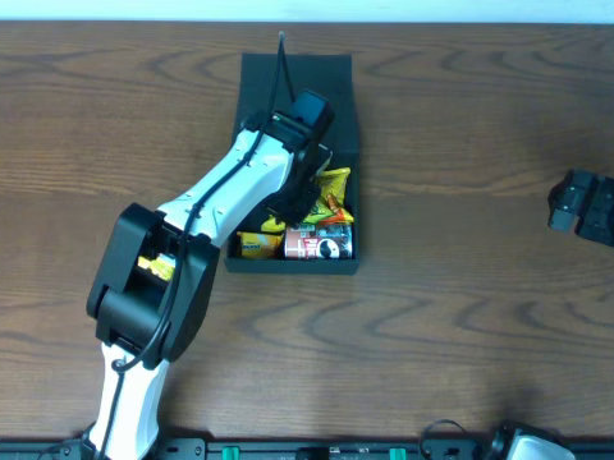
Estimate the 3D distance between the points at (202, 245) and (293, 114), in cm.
28.6
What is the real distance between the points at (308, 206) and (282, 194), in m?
0.068
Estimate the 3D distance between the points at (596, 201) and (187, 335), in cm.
43.0
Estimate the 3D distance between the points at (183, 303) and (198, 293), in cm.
1.6
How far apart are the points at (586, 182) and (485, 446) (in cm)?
34.5
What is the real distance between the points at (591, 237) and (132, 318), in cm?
46.3
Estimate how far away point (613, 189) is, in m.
0.593
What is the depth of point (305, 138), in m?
0.650
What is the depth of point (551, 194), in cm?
68.4
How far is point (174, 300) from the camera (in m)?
0.501
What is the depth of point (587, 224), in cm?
60.0
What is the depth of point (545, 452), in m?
0.621
